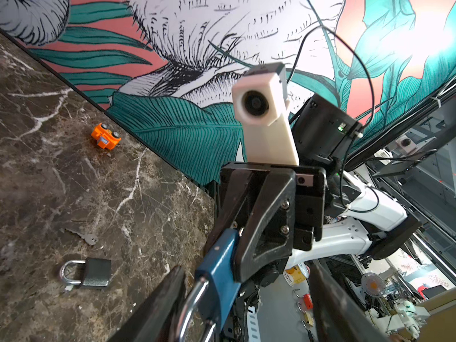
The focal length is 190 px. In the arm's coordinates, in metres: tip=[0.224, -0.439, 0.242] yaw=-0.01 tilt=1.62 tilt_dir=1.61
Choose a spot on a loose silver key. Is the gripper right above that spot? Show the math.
Loose silver key: at (85, 236)
Where the gripper would land: (219, 293)
Offset right in the picture ≈ -0.071 m
Offset up in the picture ≈ 0.139 m
Picture right, in the arm's axes = (cos(yaw), sin(yaw)) = (cos(-0.01), sin(-0.01)) = (1.000, -0.010)
Picture up, in the arm's axes = (-sin(yaw), cos(yaw)) = (0.010, 1.000)
Move = offset right × picture right + offset up × picture up = -0.071 × (1.000, -0.010) + 0.139 × (0.010, 1.000) = (-0.070, 0.140) m
Goal = tip + move = (0.224, -0.439) + (-0.070, 0.140) = (0.154, -0.299) m
Length of the move = √((-0.070)² + 0.140²) = 0.157 m
Lined up (within 0.02 m)? 0.157 ≥ 0.02, so no
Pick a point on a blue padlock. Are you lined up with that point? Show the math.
Blue padlock: at (217, 266)
Where the gripper would land: (219, 293)
Offset right in the picture ≈ -0.009 m
Offset up in the picture ≈ 0.005 m
Picture right, in the arm's axes = (cos(yaw), sin(yaw)) = (cos(-0.01), sin(-0.01)) = (1.000, -0.010)
Picture up, in the arm's axes = (-sin(yaw), cos(yaw)) = (0.010, 1.000)
Move = offset right × picture right + offset up × picture up = -0.009 × (1.000, -0.010) + 0.005 × (0.010, 1.000) = (-0.009, 0.005) m
Goal = tip + move = (0.224, -0.439) + (-0.009, 0.005) = (0.215, -0.434) m
Length of the move = √((-0.009)² + 0.005²) = 0.010 m
Lined up (within 0.02 m)? 0.010 < 0.02, so yes
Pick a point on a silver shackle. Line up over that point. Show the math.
Silver shackle: at (191, 305)
Where the gripper would land: (219, 293)
Offset right in the picture ≈ -0.013 m
Offset up in the picture ≈ -0.011 m
Picture right, in the arm's axes = (cos(yaw), sin(yaw)) = (cos(-0.01), sin(-0.01)) = (1.000, -0.010)
Picture up, in the arm's axes = (-sin(yaw), cos(yaw)) = (0.010, 1.000)
Move = offset right × picture right + offset up × picture up = -0.013 × (1.000, -0.010) + (-0.011) × (0.010, 1.000) = (-0.013, -0.011) m
Goal = tip + move = (0.224, -0.439) + (-0.013, -0.011) = (0.211, -0.450) m
Length of the move = √((-0.013)² + (-0.011)²) = 0.017 m
Lined up before moving (within 0.02 m)? 0.017 < 0.02, so yes
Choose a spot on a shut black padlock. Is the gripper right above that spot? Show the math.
Shut black padlock: at (94, 272)
Where the gripper would land: (219, 293)
Offset right in the picture ≈ -0.035 m
Offset up in the picture ≈ 0.105 m
Picture right, in the arm's axes = (cos(yaw), sin(yaw)) = (cos(-0.01), sin(-0.01)) = (1.000, -0.010)
Picture up, in the arm's axes = (-sin(yaw), cos(yaw)) = (0.010, 1.000)
Move = offset right × picture right + offset up × picture up = -0.035 × (1.000, -0.010) + 0.105 × (0.010, 1.000) = (-0.034, 0.105) m
Goal = tip + move = (0.224, -0.439) + (-0.034, 0.105) = (0.190, -0.334) m
Length of the move = √((-0.034)² + 0.105²) = 0.110 m
Lined up (within 0.02 m)? 0.110 ≥ 0.02, so no
